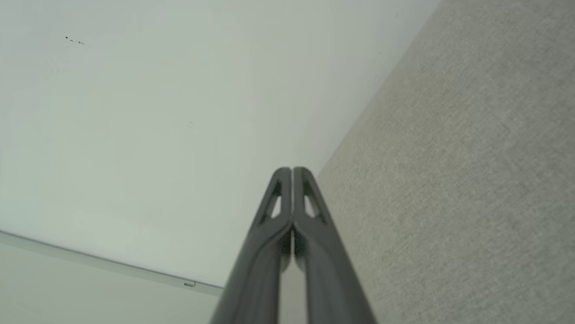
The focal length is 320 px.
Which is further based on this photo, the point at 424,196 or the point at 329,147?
the point at 329,147

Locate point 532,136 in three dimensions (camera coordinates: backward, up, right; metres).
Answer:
(-0.179, 0.015, 0.143)

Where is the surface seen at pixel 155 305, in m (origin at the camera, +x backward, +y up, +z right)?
(-1.046, -0.480, -0.441)

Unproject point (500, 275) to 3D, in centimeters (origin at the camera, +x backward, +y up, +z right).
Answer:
(-17.0, -6.2, 11.7)

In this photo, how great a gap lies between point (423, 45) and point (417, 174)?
16.1 centimetres

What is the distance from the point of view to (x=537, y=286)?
0.497 feet

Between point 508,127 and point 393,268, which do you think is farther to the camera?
point 393,268

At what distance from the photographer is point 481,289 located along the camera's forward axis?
17.7 centimetres

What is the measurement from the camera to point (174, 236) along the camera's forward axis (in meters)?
0.949

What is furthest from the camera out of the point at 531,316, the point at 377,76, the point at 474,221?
the point at 377,76

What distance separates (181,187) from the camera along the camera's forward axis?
2.683 feet

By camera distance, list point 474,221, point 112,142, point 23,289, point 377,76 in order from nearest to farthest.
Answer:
point 474,221
point 377,76
point 112,142
point 23,289

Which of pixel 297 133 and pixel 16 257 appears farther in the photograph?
pixel 16 257

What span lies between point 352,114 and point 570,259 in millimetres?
531

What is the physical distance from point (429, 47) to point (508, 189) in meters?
0.197

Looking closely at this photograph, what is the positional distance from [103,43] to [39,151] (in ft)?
1.222

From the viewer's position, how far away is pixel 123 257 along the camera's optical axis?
1.037m

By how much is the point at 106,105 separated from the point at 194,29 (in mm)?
278

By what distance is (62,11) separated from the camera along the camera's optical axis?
563mm

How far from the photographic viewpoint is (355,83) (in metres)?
0.613

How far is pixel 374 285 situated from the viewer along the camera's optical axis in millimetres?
264

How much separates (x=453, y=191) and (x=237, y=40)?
1.583ft

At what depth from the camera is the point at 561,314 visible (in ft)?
0.456
